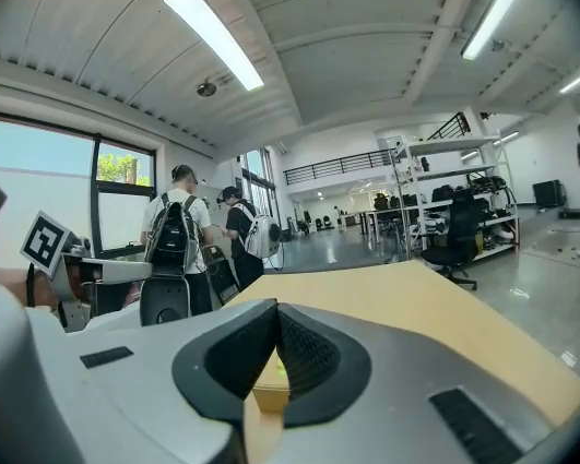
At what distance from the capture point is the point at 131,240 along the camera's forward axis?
5.258ft

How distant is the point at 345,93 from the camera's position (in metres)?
1.906

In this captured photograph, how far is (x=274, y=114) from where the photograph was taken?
2.216 meters

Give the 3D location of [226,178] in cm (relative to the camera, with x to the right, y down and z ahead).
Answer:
(-137.8, -116.4, 332.6)

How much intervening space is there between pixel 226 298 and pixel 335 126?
3.090 m

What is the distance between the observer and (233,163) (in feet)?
11.776

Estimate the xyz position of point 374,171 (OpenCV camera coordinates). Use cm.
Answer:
(251.6, -175.0, 445.3)

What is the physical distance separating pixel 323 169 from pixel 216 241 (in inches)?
149.75

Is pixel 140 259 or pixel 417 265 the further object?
pixel 140 259

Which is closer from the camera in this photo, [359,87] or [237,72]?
[237,72]

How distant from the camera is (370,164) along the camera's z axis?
4438mm

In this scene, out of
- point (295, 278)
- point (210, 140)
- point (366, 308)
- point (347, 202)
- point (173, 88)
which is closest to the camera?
point (366, 308)

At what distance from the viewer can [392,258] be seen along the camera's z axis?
7.666 ft

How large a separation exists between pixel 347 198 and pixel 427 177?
125.26 inches

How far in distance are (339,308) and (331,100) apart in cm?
274.5

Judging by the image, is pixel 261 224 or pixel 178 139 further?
pixel 178 139

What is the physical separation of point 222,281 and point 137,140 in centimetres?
228.3

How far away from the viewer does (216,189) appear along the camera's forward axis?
2.355 metres

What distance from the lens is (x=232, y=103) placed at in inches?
70.03

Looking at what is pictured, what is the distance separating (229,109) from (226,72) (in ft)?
2.182

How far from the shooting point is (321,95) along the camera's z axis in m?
1.925

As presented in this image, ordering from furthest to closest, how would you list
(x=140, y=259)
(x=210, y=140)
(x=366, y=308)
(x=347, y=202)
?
(x=347, y=202) → (x=210, y=140) → (x=140, y=259) → (x=366, y=308)

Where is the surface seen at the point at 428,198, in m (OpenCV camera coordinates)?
(4.929, -1.122, 4.863)
